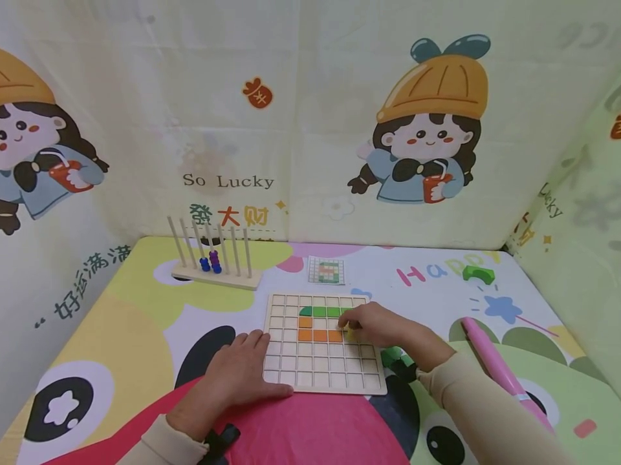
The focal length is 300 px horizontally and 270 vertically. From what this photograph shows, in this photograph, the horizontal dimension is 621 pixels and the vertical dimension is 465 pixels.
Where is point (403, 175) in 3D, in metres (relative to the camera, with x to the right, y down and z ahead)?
(0.212, -0.145, 0.695)

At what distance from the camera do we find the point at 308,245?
0.812 m

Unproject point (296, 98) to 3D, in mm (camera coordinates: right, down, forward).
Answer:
(-29, -295, 588)

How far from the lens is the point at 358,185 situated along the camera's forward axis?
716 mm

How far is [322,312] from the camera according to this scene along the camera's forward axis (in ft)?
2.074

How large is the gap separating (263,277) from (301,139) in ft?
1.173

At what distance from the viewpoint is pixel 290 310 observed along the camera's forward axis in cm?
63.3

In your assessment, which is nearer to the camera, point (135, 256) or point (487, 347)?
point (487, 347)

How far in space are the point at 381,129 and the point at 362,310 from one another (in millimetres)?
406

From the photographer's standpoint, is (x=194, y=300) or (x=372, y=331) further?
(x=194, y=300)

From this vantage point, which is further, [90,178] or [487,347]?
[90,178]

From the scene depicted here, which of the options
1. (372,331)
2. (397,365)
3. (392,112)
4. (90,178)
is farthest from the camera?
(90,178)

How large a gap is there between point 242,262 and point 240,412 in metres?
0.314

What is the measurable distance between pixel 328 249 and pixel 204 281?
0.325m

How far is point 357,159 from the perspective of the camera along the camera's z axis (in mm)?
671

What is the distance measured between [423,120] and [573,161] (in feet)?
1.161

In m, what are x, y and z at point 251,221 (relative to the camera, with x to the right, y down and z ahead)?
(-0.156, -0.032, 0.778)

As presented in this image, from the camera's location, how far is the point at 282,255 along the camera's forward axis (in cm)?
77.0

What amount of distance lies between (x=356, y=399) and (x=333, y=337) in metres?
0.121

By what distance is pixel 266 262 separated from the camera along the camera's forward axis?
0.741 metres

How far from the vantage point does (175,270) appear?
2.279 ft

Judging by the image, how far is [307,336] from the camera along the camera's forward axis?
0.587m

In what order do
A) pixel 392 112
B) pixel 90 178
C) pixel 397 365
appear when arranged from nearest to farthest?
pixel 397 365 → pixel 392 112 → pixel 90 178
